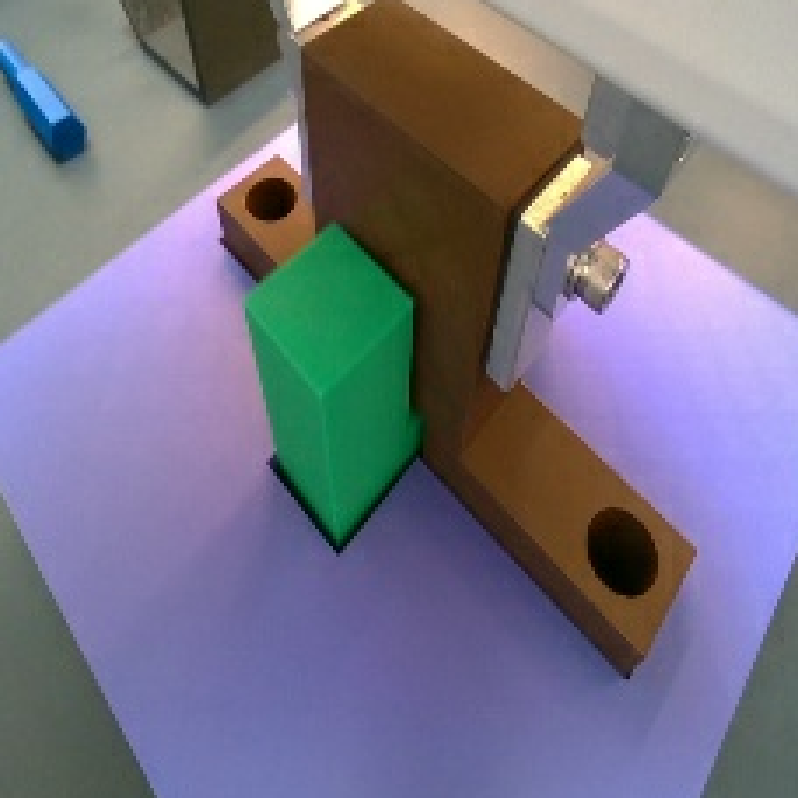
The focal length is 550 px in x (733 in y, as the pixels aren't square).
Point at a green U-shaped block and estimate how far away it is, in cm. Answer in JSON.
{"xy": [330, 330], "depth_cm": 12.6}
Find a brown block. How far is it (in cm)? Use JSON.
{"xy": [267, 218], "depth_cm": 22.8}
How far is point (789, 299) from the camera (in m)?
0.277
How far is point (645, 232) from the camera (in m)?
0.222
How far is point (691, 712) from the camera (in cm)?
14.1
